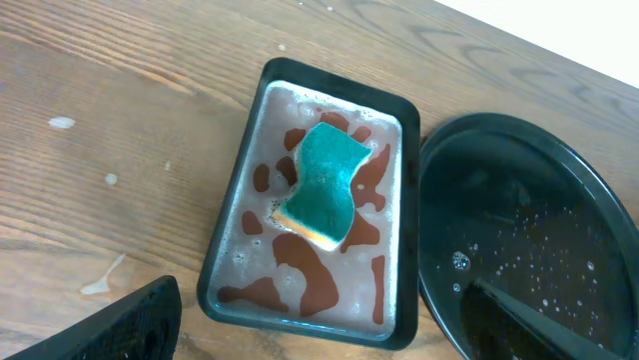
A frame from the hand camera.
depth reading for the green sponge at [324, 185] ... 31 cm
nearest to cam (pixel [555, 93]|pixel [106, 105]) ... pixel [106, 105]
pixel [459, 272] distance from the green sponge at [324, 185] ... 18 cm
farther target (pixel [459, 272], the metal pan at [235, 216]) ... pixel [459, 272]
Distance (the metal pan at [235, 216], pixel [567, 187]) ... 46 cm
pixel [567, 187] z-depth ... 46 cm
